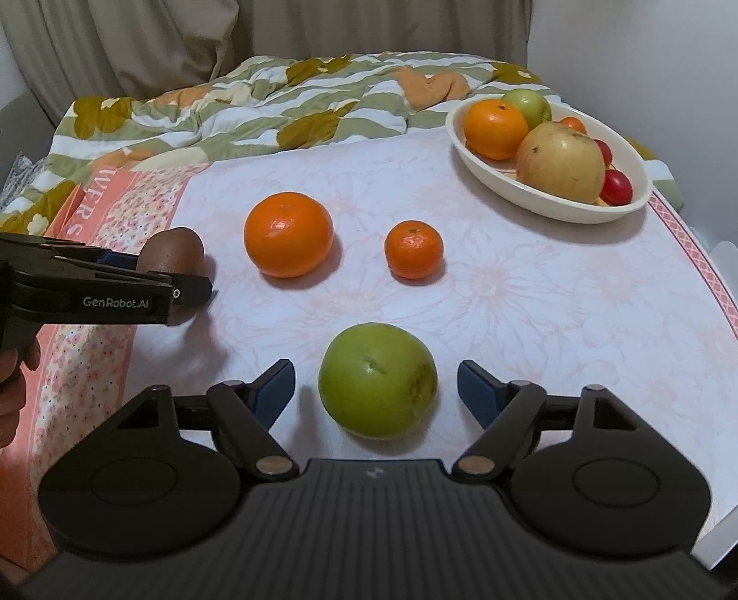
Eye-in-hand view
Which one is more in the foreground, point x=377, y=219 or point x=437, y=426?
point x=437, y=426
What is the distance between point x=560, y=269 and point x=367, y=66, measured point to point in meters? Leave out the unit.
0.992
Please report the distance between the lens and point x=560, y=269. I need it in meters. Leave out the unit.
0.213
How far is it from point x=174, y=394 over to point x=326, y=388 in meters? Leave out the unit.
0.109
